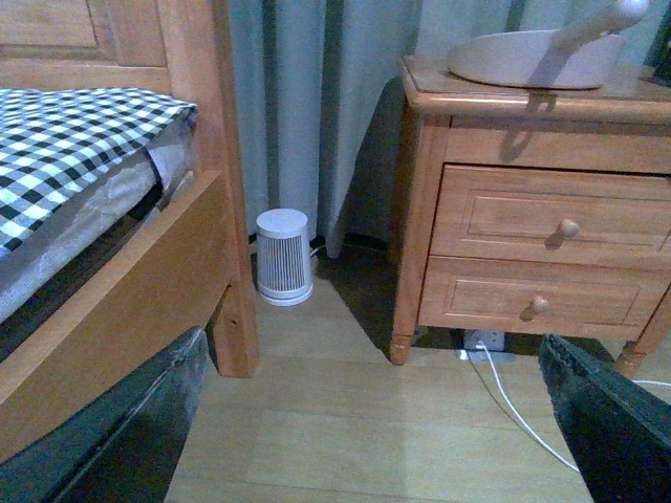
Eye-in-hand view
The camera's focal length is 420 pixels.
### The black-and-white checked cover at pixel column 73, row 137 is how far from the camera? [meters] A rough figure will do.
0.32 metres

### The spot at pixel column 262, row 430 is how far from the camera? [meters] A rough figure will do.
0.68 metres

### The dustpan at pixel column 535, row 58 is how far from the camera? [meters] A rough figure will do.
0.52 metres

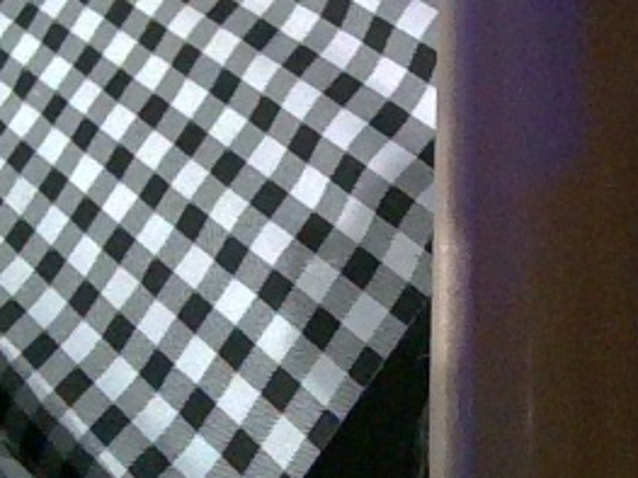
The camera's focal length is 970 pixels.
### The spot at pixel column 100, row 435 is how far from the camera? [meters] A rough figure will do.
0.32 metres

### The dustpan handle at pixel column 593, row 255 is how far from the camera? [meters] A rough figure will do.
0.09 metres

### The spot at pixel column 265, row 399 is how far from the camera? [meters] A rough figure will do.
0.30 metres

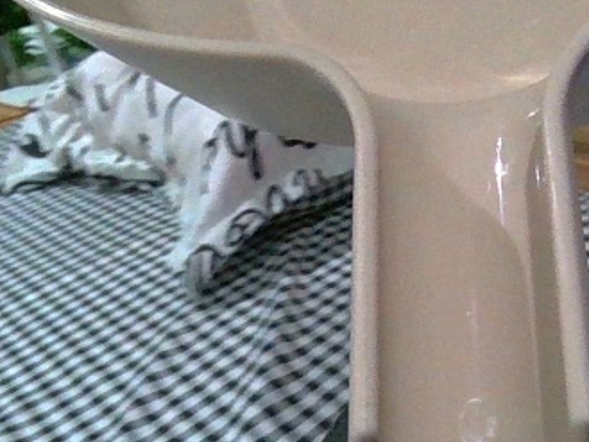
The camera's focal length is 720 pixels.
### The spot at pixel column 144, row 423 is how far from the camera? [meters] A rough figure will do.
0.56 metres

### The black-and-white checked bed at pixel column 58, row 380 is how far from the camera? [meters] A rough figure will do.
0.64 metres

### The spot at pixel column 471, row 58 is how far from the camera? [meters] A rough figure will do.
0.17 metres

